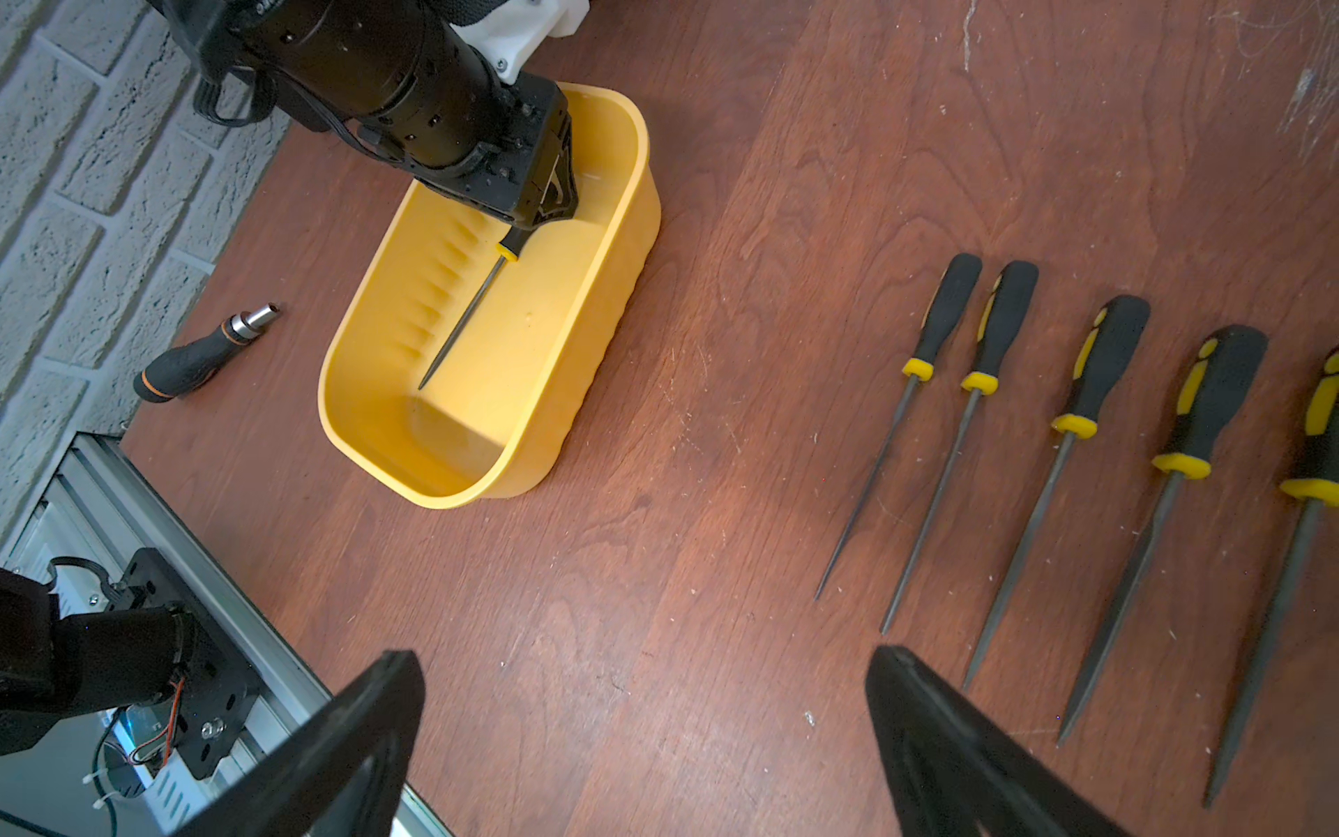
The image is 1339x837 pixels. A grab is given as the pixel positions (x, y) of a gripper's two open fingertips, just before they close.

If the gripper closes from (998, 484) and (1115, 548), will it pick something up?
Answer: No

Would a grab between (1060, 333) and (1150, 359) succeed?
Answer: Yes

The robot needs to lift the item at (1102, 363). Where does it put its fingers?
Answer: [[1025, 407], [1118, 442]]

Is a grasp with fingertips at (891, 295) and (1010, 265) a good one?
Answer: No

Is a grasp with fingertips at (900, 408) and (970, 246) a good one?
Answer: Yes

